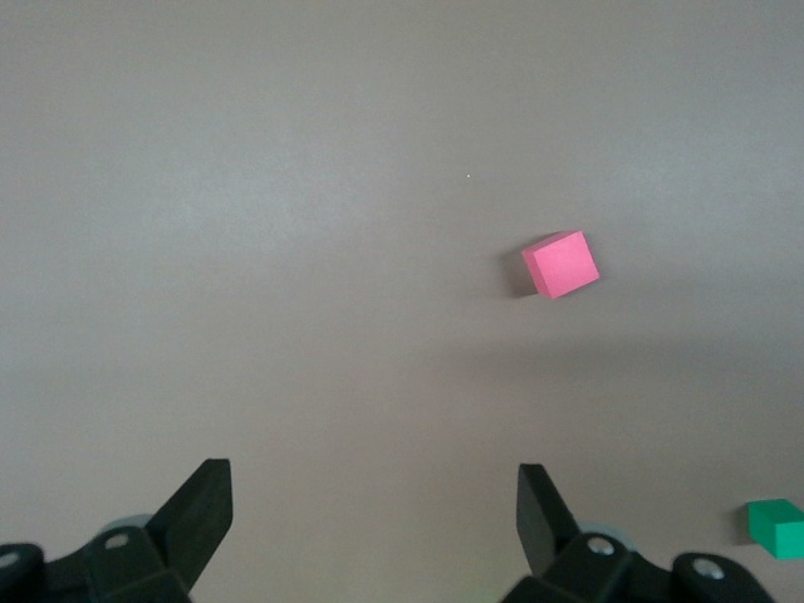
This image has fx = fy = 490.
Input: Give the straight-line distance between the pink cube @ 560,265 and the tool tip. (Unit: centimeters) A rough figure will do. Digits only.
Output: 44
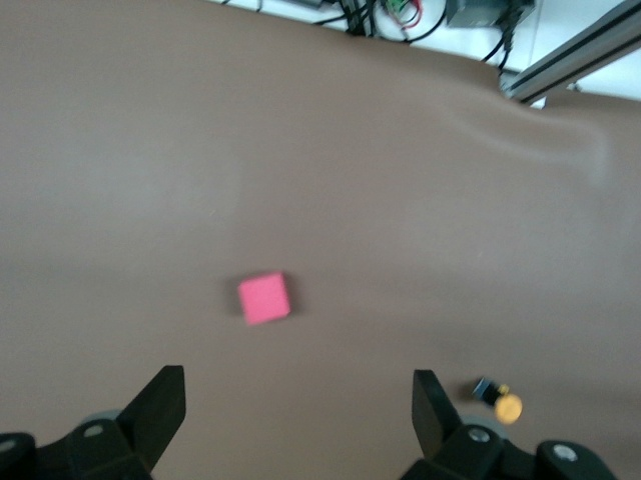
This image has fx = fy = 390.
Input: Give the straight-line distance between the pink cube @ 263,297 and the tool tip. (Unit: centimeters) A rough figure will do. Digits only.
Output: 39
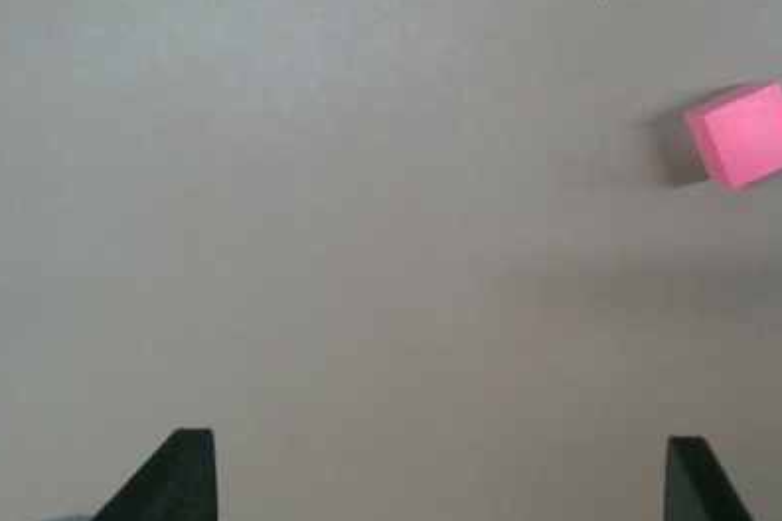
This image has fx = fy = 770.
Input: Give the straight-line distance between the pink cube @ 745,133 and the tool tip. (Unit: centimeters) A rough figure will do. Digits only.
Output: 44
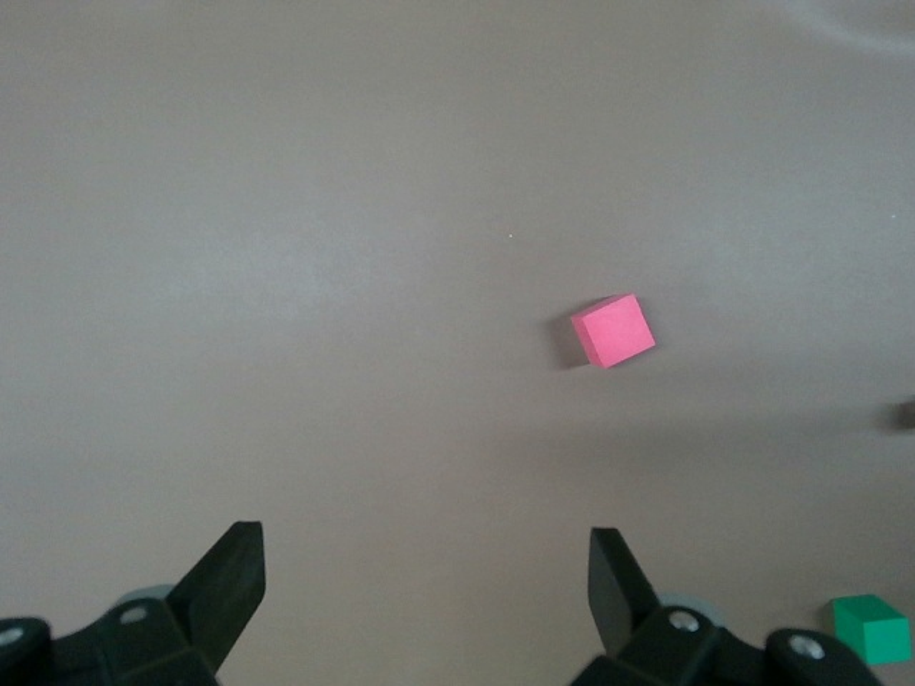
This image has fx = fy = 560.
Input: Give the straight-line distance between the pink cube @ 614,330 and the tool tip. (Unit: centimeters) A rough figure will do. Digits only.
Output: 45
